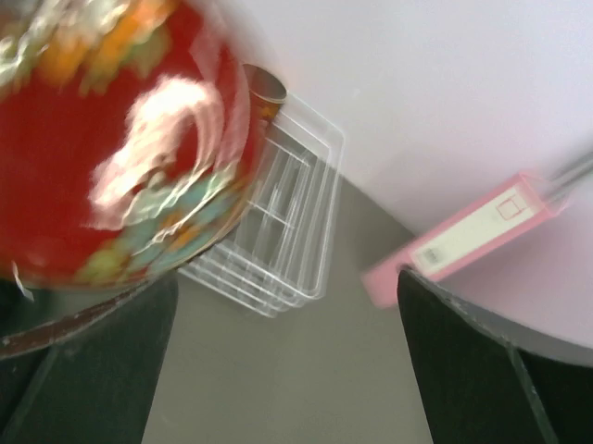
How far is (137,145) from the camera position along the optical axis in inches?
6.68

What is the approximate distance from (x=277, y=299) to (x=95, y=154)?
39.9cm

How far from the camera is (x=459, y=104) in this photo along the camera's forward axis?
691 mm

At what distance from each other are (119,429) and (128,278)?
0.073 metres

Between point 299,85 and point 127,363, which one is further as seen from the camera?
point 299,85

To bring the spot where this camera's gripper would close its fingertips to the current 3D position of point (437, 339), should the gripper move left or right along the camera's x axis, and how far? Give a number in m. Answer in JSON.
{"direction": "right", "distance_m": 0.046}

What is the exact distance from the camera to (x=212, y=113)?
7.05 inches

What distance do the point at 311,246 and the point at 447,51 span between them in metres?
0.422

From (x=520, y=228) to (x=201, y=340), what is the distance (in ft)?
1.460

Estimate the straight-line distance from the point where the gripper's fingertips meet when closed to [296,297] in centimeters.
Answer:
41.8

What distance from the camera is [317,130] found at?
0.796 metres

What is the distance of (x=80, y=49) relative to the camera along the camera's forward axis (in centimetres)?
16.9

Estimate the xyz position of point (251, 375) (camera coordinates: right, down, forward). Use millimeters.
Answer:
(-55, 185, 444)

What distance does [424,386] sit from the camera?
0.388 feet

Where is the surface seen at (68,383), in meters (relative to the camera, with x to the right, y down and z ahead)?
(-0.048, 0.033, 0.075)

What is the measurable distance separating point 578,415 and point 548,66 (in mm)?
747

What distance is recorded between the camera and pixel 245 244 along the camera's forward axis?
0.552 m

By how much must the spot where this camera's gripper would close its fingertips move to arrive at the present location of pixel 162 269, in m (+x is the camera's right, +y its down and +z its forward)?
(-0.057, 0.000, 0.014)

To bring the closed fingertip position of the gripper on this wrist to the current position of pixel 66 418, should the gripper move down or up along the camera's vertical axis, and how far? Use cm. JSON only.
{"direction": "down", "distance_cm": 2.0}

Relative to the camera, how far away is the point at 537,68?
0.624 meters

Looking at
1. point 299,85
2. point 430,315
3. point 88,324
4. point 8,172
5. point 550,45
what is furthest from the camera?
point 299,85

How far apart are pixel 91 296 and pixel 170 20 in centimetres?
31.1

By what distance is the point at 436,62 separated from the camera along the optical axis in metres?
0.654

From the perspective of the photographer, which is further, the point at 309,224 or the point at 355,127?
the point at 355,127

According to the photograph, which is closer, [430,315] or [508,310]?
[430,315]

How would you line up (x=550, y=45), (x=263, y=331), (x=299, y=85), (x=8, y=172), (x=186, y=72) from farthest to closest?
(x=299, y=85), (x=550, y=45), (x=263, y=331), (x=186, y=72), (x=8, y=172)

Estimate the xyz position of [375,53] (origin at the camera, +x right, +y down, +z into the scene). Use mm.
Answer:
(147, -319, 668)
